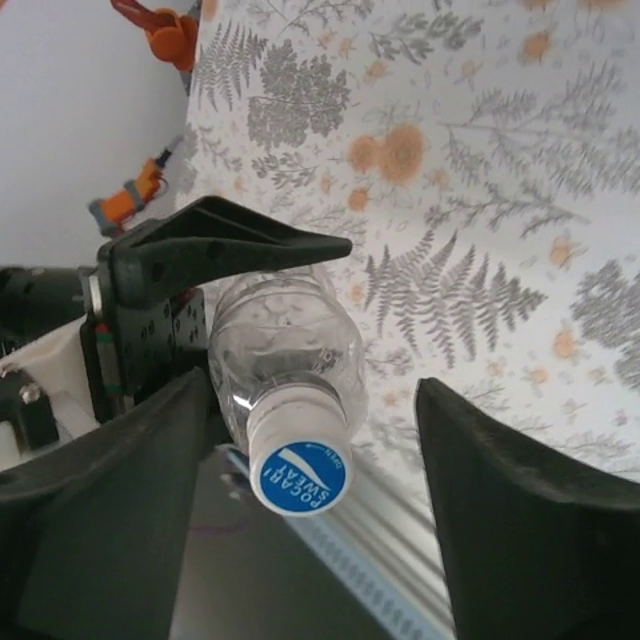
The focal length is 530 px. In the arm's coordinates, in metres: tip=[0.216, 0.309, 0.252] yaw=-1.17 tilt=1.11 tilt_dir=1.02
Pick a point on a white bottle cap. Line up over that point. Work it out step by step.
White bottle cap: pixel (302, 459)
Where the gripper would land: (625, 339)
Error right in the picture ~ 0.002 m
Error up in the picture ~ -0.019 m
Picture right, in the arm's axes = (cos(yaw), sin(yaw)) = (cos(-1.17), sin(-1.17)) = (0.390, -0.921)
Picture up, in the arm's axes = (-sin(yaw), cos(yaw)) = (0.921, 0.390)
Move = error right * picture right + error up * picture up = 0.002 * (0.390, -0.921) + (-0.019) * (0.921, 0.390) = (-0.017, -0.009) m
New position = tip + move = (0.216, 0.309) + (-0.017, -0.009) = (0.199, 0.300) m
Length of the move = sqrt((-0.017)**2 + (-0.009)**2) = 0.019 m
Lined up before moving (within 0.02 m)? 0.019 < 0.02, so yes
